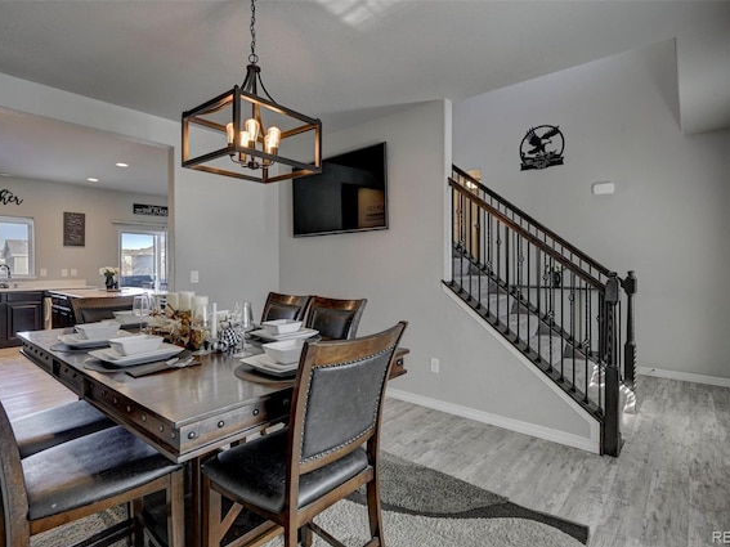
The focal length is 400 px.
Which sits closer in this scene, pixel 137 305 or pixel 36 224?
pixel 137 305

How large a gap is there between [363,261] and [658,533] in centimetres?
302

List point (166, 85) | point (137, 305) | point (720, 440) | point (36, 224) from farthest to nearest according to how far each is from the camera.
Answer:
point (36, 224), point (166, 85), point (720, 440), point (137, 305)

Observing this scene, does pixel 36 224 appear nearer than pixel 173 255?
No

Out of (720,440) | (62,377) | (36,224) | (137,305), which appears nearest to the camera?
(62,377)

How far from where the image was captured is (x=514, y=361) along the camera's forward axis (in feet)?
9.94

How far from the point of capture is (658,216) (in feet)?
13.9

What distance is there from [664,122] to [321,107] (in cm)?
368

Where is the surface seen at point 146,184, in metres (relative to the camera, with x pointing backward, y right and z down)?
(-7.10, -3.77, -1.54)

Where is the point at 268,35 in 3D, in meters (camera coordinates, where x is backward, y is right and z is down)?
(-2.50, -0.59, -1.47)

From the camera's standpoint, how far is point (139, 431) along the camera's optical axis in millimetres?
1272

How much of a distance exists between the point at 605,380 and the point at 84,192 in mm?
8276

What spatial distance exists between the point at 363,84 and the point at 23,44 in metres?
2.25

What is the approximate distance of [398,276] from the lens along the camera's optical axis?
3830 mm

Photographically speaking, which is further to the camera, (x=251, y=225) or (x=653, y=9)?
(x=251, y=225)

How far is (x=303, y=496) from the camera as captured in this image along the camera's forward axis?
1.31 meters

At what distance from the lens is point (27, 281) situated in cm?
664

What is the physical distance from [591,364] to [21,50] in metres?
5.02

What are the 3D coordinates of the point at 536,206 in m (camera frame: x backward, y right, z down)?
(-5.03, 2.21, -0.86)

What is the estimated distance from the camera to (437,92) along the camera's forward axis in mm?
3322

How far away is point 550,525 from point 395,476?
85 cm

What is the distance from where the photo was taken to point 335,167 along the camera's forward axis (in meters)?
4.35

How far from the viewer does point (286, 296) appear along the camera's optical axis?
2.93 meters
